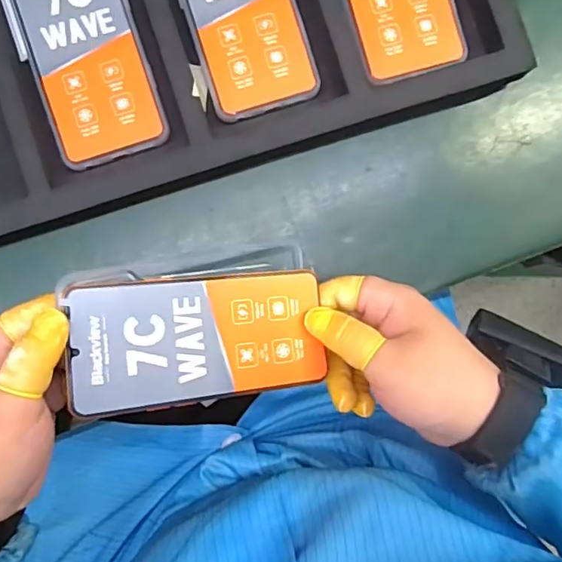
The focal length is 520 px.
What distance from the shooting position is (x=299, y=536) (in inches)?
11.43

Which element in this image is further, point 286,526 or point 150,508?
point 150,508

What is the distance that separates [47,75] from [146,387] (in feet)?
0.761

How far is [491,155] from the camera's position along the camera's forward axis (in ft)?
1.340

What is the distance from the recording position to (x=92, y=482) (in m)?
0.483

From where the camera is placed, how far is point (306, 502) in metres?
0.310

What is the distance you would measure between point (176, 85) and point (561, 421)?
320 mm

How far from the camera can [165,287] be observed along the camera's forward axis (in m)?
0.312

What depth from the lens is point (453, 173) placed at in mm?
404

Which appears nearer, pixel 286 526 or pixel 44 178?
pixel 286 526

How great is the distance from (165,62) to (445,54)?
203mm

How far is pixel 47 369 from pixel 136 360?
4.9 cm

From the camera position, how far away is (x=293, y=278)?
34.7cm

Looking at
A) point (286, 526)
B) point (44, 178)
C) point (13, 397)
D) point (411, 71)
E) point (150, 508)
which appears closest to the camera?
point (13, 397)

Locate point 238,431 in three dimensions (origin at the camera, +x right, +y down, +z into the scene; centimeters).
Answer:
(-3.8, 12.9, 45.1)

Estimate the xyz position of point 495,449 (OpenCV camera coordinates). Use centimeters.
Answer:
(13.1, 10.3, 33.3)

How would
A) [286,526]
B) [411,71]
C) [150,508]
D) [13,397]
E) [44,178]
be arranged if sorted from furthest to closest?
[150,508], [411,71], [44,178], [286,526], [13,397]

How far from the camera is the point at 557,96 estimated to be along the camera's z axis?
16.17 inches

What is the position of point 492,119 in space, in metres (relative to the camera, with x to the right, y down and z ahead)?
(0.163, -0.126, 0.409)

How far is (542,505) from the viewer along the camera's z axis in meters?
0.305

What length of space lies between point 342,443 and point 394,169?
219 mm

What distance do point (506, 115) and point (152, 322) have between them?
0.312m

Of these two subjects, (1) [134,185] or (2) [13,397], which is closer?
(2) [13,397]
